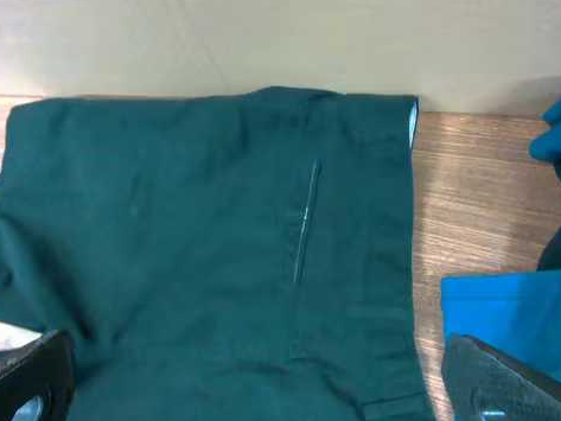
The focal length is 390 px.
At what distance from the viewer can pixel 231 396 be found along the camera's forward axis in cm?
33.2

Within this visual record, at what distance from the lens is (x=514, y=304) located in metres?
0.297

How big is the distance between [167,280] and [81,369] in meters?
0.125

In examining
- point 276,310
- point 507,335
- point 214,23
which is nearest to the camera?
point 507,335

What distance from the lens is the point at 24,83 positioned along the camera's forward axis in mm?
499

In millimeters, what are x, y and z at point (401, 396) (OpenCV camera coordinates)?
(96, 148, 307)

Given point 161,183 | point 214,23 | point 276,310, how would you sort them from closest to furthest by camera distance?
point 214,23
point 276,310
point 161,183

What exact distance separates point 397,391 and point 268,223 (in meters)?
0.182

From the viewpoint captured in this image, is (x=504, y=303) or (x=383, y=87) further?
(x=383, y=87)

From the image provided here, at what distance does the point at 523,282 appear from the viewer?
0.985 ft

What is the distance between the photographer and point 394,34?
0.294 meters

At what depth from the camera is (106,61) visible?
407 mm

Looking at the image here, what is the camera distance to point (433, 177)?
361 millimetres

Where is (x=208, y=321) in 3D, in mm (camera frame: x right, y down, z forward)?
(-68, 105, 360)

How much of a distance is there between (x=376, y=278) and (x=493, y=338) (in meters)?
0.097

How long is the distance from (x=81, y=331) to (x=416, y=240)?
13.54 inches

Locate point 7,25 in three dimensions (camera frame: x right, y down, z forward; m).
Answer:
(-0.276, -0.187, 0.375)

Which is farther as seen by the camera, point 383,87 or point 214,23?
point 383,87

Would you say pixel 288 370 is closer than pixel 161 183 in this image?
Yes

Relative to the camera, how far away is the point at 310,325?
33.9 cm

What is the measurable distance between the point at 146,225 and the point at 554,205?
38.1 cm

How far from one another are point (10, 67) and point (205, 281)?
37.3 cm

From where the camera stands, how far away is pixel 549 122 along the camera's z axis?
0.332m
